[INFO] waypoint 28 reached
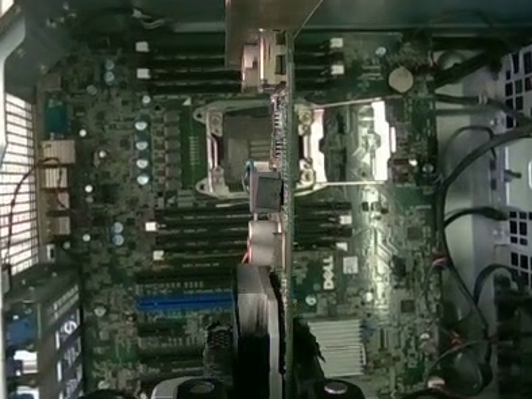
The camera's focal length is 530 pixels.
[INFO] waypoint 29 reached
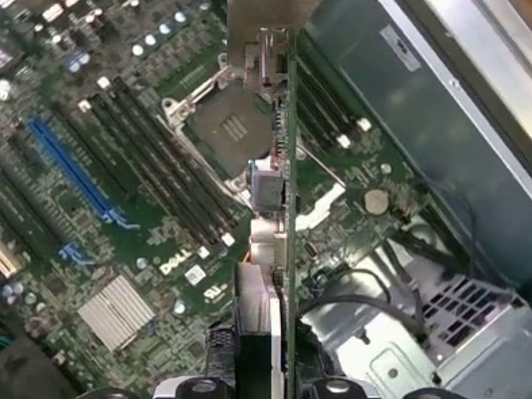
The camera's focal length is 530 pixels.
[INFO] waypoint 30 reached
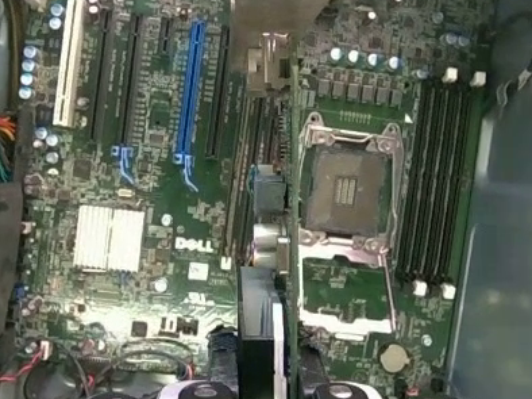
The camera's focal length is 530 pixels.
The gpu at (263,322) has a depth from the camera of 0.14 m.
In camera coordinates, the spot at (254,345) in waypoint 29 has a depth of 0.13 m.
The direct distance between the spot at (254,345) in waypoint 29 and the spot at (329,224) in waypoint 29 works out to 0.30 m.
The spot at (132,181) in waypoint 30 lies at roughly 0.35 m from the camera.
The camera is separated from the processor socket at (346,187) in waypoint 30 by 0.37 m.
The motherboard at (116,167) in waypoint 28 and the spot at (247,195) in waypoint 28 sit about 0.10 m from each other.
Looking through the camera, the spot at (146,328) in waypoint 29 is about 0.41 m away.
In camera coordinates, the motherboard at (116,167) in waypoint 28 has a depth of 0.40 m.
